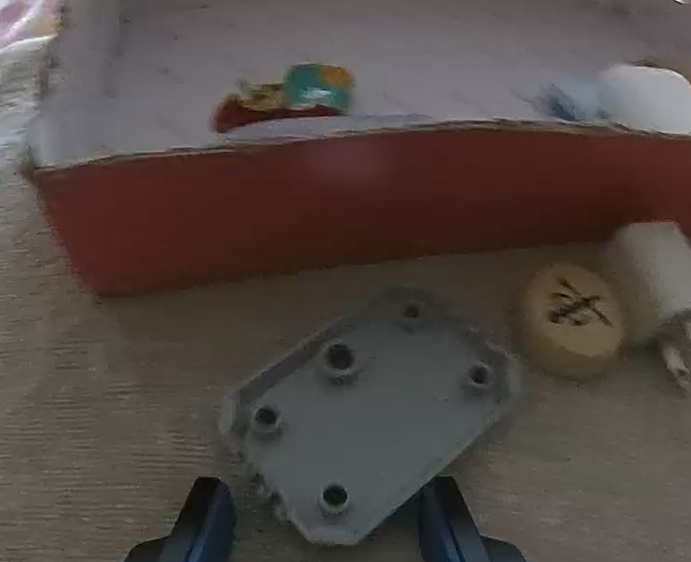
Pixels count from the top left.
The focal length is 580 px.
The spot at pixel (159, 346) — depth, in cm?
Approximately 14.2 cm.
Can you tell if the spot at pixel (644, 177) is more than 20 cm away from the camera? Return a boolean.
False
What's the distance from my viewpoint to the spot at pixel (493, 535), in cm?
Close to 11.9 cm.
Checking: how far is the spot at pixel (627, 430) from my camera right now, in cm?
Close to 13.7 cm.
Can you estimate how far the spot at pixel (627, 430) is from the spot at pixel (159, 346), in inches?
Around 4.9 in.
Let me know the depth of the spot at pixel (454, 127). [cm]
I'd estimate 12.1 cm.
